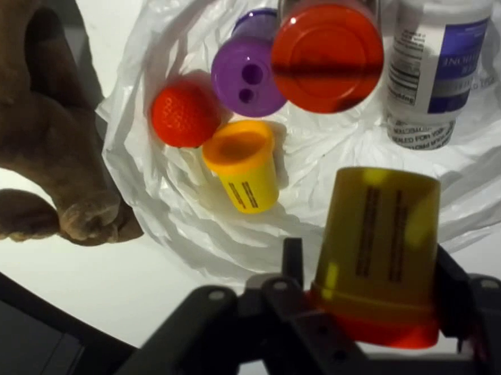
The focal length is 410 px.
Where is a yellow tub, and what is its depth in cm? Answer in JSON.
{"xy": [379, 226], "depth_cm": 13.9}
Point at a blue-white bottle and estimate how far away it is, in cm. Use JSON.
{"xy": [437, 68], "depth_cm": 21.6}
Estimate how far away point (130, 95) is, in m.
0.247
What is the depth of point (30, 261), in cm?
45.4
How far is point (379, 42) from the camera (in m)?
0.154
